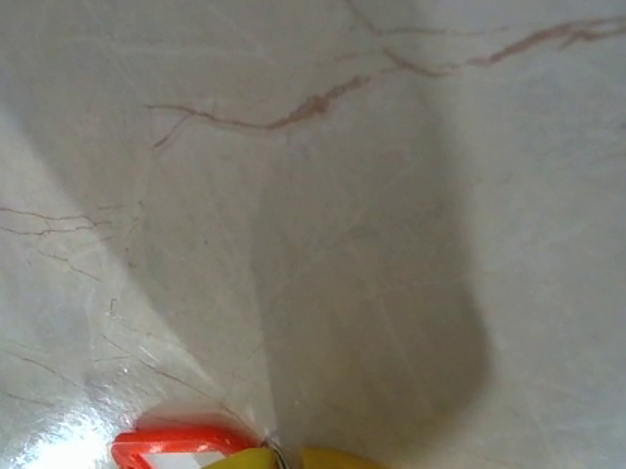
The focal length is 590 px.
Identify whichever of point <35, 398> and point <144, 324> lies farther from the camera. Point <35, 398>.
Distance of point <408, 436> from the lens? 7.6 centimetres.
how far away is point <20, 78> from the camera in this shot 8.1 centimetres.
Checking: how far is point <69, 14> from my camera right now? 7.1 centimetres.
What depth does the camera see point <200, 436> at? 10.3 centimetres.
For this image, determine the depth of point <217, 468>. 8.1 centimetres.
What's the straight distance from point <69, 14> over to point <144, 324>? 4.9 centimetres.
